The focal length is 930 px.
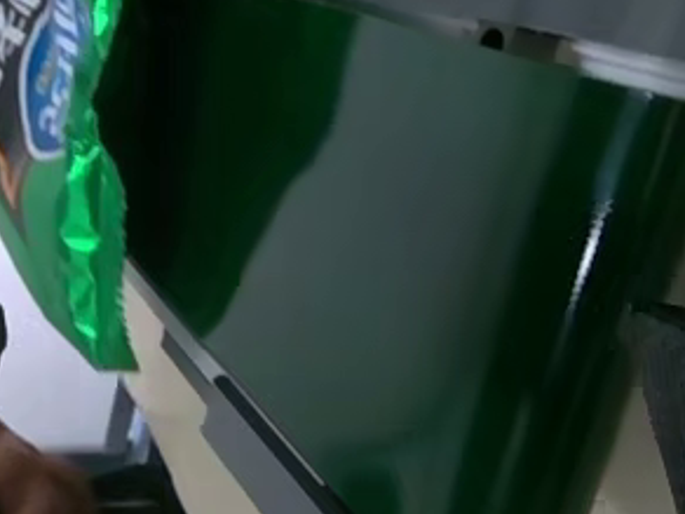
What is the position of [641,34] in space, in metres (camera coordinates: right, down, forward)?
(0.031, -0.024, 0.101)

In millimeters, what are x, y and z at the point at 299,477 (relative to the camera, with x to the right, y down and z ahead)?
(-7, 36, 152)

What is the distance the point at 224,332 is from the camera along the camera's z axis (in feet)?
0.597

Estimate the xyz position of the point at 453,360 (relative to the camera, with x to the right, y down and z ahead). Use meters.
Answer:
(0.014, 0.013, 0.121)

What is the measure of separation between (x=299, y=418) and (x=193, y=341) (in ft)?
0.158

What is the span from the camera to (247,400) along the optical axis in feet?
0.568

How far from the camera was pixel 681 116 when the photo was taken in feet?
0.341

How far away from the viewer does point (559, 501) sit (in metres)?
0.117

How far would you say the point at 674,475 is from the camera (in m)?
0.098

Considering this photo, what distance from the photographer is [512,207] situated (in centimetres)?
11.4

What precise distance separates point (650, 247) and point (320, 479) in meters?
0.068

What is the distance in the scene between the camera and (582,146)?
107 millimetres

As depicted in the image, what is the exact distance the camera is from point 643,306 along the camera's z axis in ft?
0.361

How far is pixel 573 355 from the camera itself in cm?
11.1

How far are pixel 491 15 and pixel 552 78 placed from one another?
12 mm

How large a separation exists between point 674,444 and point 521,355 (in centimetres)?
2.1

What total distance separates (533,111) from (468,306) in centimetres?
2.5
